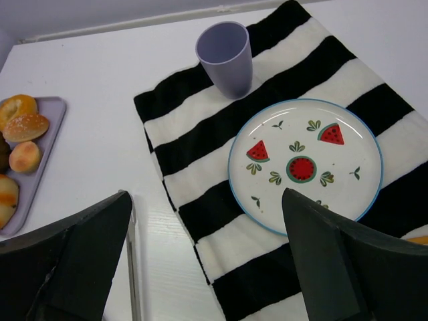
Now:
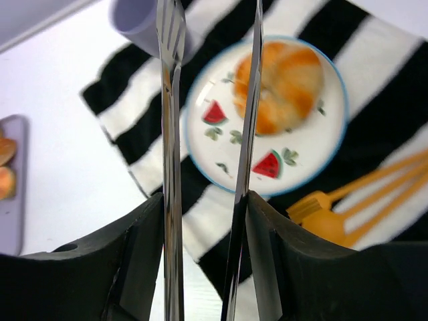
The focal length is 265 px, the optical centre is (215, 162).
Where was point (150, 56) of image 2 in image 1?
[213, 85]
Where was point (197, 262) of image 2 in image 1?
[211, 283]
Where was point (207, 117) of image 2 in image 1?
[251, 152]
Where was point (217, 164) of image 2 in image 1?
[252, 197]
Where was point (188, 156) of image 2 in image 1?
[225, 183]
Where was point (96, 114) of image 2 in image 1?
[143, 121]
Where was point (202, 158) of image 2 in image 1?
[239, 187]
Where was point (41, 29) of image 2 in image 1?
[106, 30]
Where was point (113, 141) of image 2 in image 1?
[152, 148]
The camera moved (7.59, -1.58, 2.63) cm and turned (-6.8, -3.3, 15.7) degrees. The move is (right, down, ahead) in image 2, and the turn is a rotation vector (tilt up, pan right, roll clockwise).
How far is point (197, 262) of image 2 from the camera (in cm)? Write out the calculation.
Match in image 1: (211, 283)
Lens distortion: small
Without the rotation = (211, 283) rotated by (6.8, 3.3, -15.7) degrees = (253, 242)
Disparity in x = 253 − 197 = 56 px
Pixels from centre = 253 − 215 = 38 px
Depth = (focal length × move right − pixels from centre × move ahead) / disparity = (265 × 7.59 − 38 × 2.63) / 56 = (2011.35 − 99.94) / 56 = 1911.41 / 56 = 34.1 cm
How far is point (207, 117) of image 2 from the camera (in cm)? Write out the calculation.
Match in image 1: (251, 152)
Lens distortion: small
Without the rotation = (251, 152) rotated by (6.8, 3.3, -15.7) degrees = (259, 109)
Disparity in x = 259 − 207 = 52 px
Pixels from centre = 259 − 215 = 44 px
Depth = (focal length × move right − pixels from centre × move ahead) / disparity = (265 × 7.59 − 44 × 2.63) / 52 = (2011.35 − 115.72) / 52 = 1895.63 / 52 = 36.5 cm
